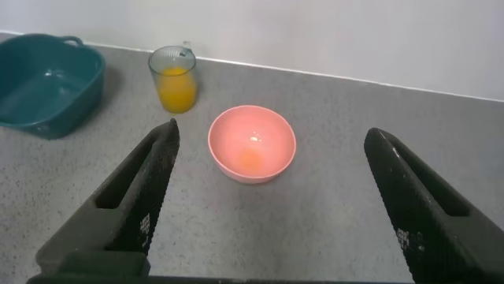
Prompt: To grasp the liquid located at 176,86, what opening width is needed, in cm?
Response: 7.3 cm

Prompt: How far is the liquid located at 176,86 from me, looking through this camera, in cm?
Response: 47.2 cm

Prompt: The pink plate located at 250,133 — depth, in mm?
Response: 496 mm

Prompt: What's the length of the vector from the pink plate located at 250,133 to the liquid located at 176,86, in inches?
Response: 6.5 in

